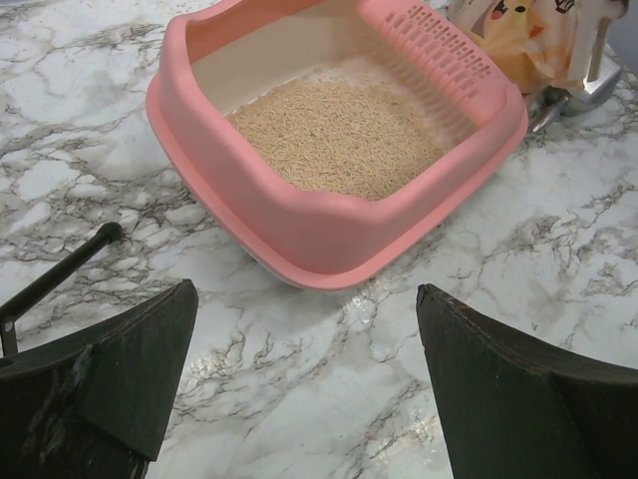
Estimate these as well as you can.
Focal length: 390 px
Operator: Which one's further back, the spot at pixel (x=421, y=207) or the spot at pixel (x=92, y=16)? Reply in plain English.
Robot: the spot at pixel (x=92, y=16)
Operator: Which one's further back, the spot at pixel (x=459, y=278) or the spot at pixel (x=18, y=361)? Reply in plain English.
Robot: the spot at pixel (x=459, y=278)
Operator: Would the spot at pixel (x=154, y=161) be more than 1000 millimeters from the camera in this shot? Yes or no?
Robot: No
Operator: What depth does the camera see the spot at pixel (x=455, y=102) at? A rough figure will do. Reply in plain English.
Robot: Close to 435 millimeters.
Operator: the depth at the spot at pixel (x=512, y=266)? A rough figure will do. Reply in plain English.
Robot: Depth: 455 millimeters.
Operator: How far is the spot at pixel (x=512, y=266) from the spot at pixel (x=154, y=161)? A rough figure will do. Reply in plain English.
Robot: The distance is about 426 millimeters.
